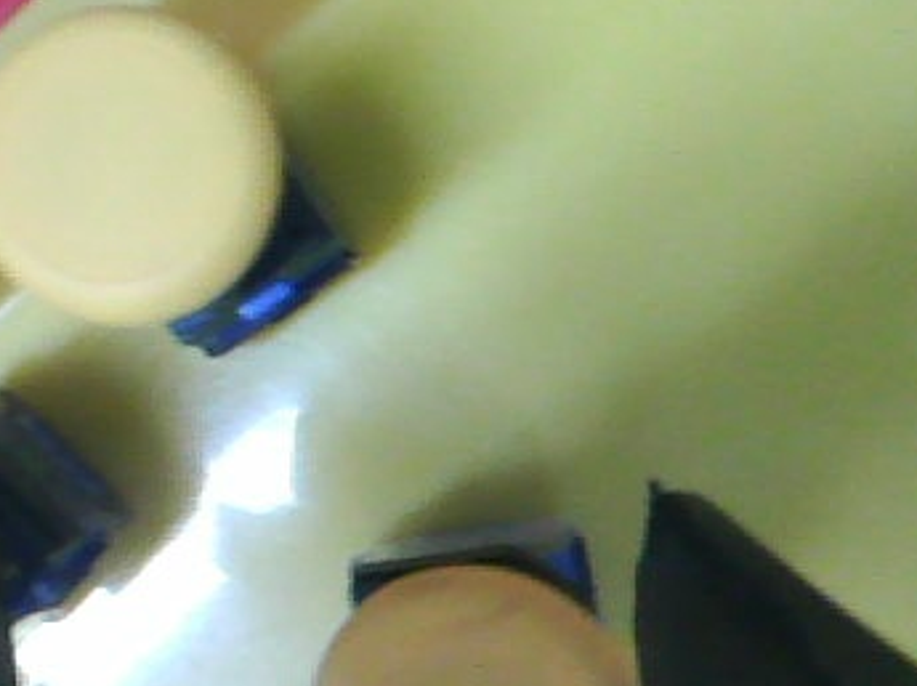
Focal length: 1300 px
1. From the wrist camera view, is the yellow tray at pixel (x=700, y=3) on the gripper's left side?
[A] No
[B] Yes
[A] No
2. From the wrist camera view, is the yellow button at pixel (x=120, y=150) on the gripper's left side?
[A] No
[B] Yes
[B] Yes
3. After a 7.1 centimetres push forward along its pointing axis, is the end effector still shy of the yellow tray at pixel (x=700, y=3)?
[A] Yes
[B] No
[A] Yes
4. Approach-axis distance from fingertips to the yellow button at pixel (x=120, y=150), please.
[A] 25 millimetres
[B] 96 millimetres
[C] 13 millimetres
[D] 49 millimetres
[D] 49 millimetres
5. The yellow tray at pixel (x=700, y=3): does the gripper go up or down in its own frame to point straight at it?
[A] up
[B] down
[A] up
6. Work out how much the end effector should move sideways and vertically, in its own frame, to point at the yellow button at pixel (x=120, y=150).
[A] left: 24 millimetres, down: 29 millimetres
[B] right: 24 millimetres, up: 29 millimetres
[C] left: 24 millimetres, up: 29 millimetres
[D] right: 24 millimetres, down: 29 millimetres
[C] left: 24 millimetres, up: 29 millimetres
